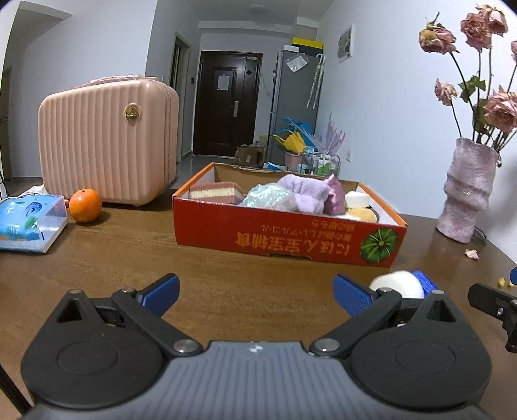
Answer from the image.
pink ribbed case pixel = (106, 141)
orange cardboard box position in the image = (291, 239)
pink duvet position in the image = not in frame
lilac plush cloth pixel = (302, 190)
